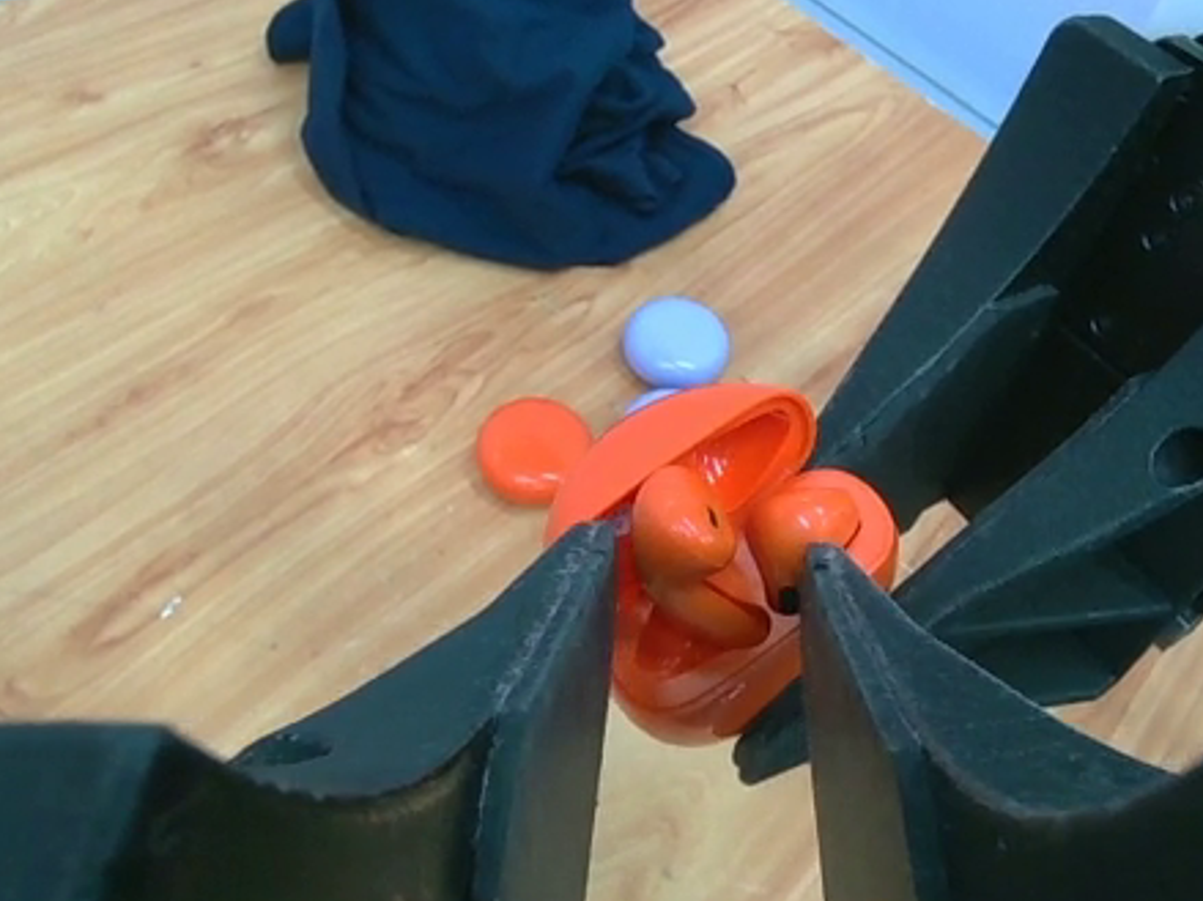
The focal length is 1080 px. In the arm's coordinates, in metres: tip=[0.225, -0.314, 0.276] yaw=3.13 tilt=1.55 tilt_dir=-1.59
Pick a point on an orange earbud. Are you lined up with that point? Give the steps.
Orange earbud: pixel (680, 532)
Going straight down, the gripper lands at: (702, 558)
Error right in the image ~ -0.004 m
Error up in the image ~ 0.000 m
Image right, in the arm's axes = (cos(yaw), sin(yaw)) = (cos(3.13), sin(3.13)) = (-1.000, 0.012)
Image up, in the arm's axes = (-sin(yaw), cos(yaw)) = (-0.012, -1.000)
Move = error right * image right + error up * image up = -0.004 * (-1.000, 0.012) + 0.000 * (-0.012, -1.000) = (0.004, 0.000) m
Goal = tip + move = (0.225, -0.314) + (0.004, 0.000) = (0.229, -0.314) m
Distance to move = sqrt(0.004**2 + 0.000**2) = 0.004 m
Lined up (within 0.02 m)? 0.004 < 0.02, so yes
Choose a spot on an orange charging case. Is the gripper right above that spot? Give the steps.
Orange charging case: pixel (694, 691)
Going straight down, the gripper lands at: (702, 558)
Error right in the image ~ 0.002 m
Error up in the image ~ -0.014 m
Image right, in the arm's axes = (cos(yaw), sin(yaw)) = (cos(3.13), sin(3.13)) = (-1.000, 0.012)
Image up, in the arm's axes = (-sin(yaw), cos(yaw)) = (-0.012, -1.000)
Move = error right * image right + error up * image up = 0.002 * (-1.000, 0.012) + (-0.014) * (-0.012, -1.000) = (-0.002, 0.014) m
Goal = tip + move = (0.225, -0.314) + (-0.002, 0.014) = (0.223, -0.300) m
Distance to move = sqrt((-0.002)**2 + 0.014**2) = 0.014 m
Lined up (within 0.02 m)? 0.014 < 0.02, so yes
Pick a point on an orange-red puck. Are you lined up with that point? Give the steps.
Orange-red puck: pixel (535, 436)
Going straight down, the gripper lands at: (702, 558)
Error right in the image ~ -0.030 m
Error up in the image ~ 0.195 m
Image right, in the arm's axes = (cos(yaw), sin(yaw)) = (cos(3.13), sin(3.13)) = (-1.000, 0.012)
Image up, in the arm's axes = (-sin(yaw), cos(yaw)) = (-0.012, -1.000)
Move = error right * image right + error up * image up = -0.030 * (-1.000, 0.012) + 0.195 * (-0.012, -1.000) = (0.028, -0.195) m
Goal = tip + move = (0.225, -0.314) + (0.028, -0.195) = (0.253, -0.509) m
Distance to move = sqrt(0.028**2 + (-0.195)**2) = 0.197 m
Lined up (within 0.02 m)? 0.197 >= 0.02, so no
